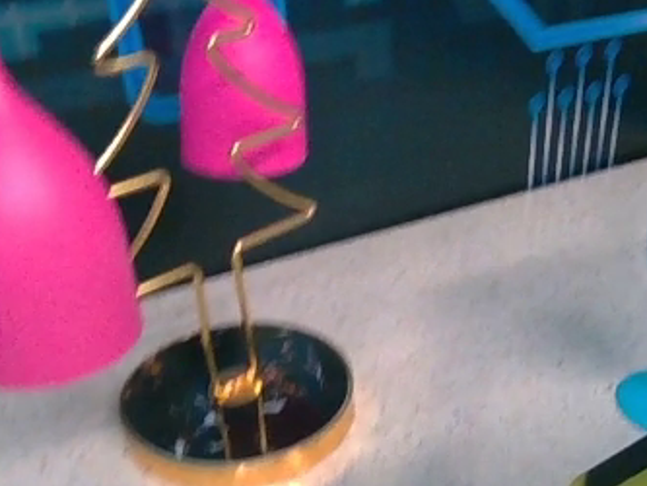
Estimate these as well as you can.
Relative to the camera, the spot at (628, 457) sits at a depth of 0.149 meters.
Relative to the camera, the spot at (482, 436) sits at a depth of 0.469 meters.
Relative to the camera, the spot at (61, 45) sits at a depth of 0.553 meters.
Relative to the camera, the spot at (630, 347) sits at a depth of 0.543 meters.
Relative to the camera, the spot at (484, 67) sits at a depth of 0.720 meters.
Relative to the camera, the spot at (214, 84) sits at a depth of 0.473 meters.
